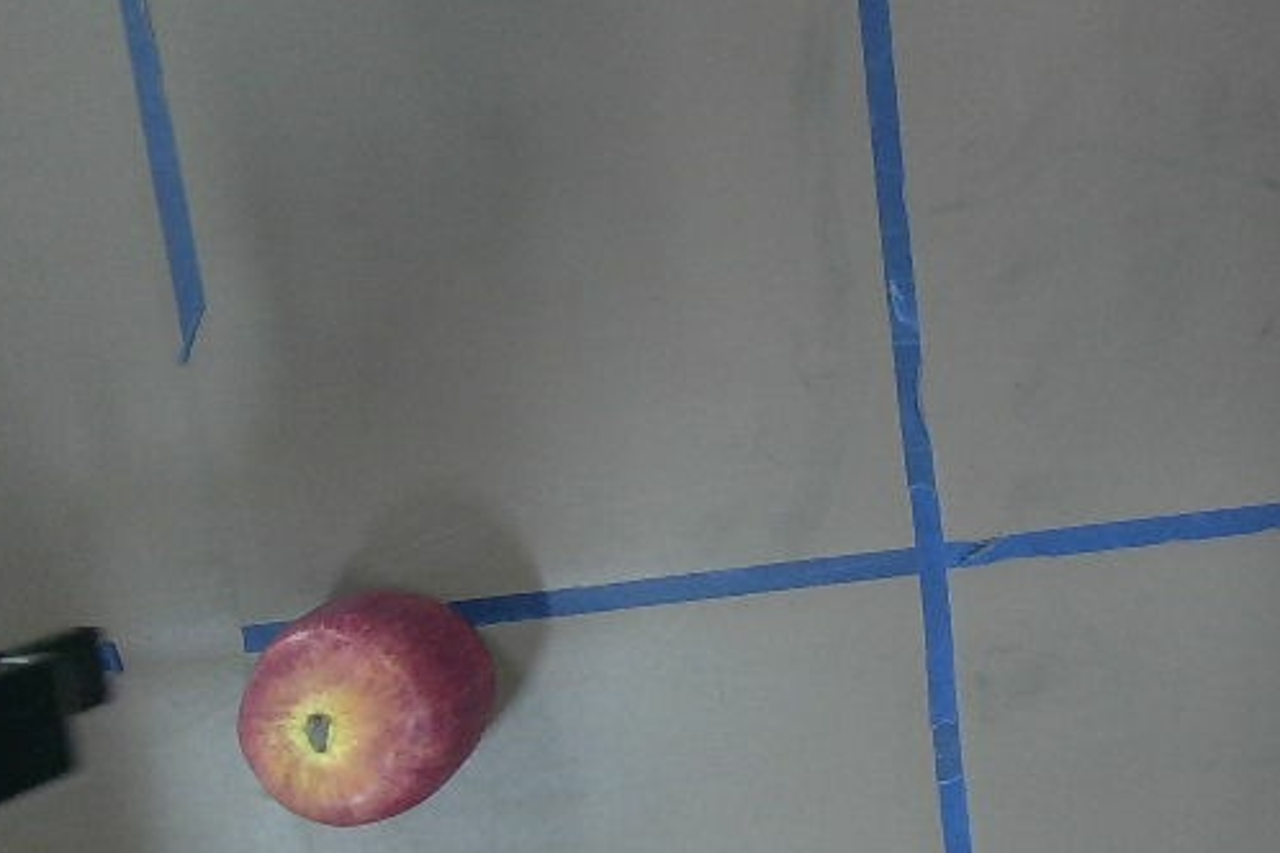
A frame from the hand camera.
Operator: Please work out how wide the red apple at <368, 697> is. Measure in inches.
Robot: Edge to edge, the red apple at <368, 697> spans 3.2 inches.
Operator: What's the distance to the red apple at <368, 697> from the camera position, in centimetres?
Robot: Measured from the camera, the red apple at <368, 697> is 36.9 centimetres away.
